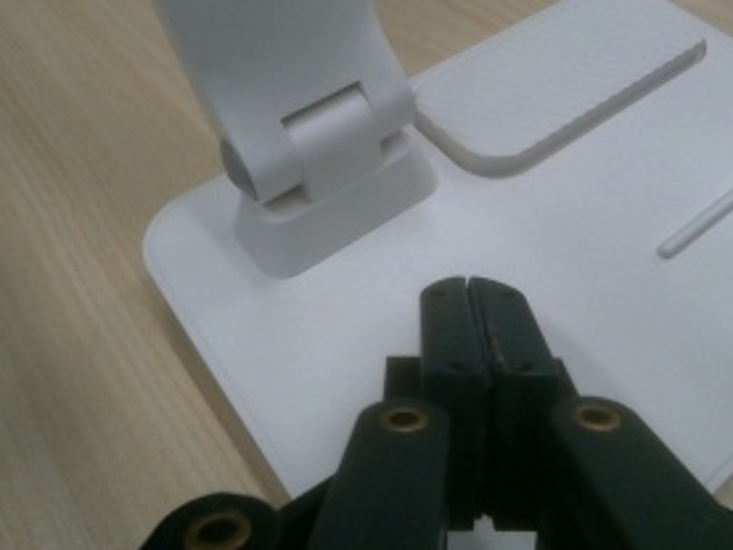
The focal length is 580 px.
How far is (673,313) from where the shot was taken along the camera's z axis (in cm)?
11.5

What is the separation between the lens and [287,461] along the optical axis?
0.349ft

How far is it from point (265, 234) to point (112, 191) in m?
0.074

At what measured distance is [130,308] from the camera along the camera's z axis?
5.85 inches

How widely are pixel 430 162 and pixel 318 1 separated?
0.149 feet

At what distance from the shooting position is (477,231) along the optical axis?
0.431ft

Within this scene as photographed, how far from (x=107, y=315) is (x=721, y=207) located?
0.151 m

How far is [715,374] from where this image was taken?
10.7cm

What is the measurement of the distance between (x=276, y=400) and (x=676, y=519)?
0.078 m

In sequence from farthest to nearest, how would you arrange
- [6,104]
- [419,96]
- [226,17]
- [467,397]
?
[6,104] → [419,96] → [226,17] → [467,397]

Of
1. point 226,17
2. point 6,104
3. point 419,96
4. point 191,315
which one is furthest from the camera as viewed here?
point 6,104

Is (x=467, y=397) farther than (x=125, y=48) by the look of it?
No

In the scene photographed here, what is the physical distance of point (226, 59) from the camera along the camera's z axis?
103mm

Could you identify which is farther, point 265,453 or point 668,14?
point 668,14

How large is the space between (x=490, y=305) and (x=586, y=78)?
9.3 cm

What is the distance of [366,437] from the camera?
6.6 cm

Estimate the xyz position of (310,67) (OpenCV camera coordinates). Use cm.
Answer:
(-1.0, -3.9, 11.0)

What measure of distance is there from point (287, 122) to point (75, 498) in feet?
0.288

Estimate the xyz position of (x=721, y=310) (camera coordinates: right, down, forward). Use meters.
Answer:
(0.074, 0.007, 0.115)

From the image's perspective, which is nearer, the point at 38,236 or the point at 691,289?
the point at 691,289

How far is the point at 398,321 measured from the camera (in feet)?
0.395

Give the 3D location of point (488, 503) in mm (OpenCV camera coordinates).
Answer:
(16, 31, 76)

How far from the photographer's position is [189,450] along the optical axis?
12.5 centimetres
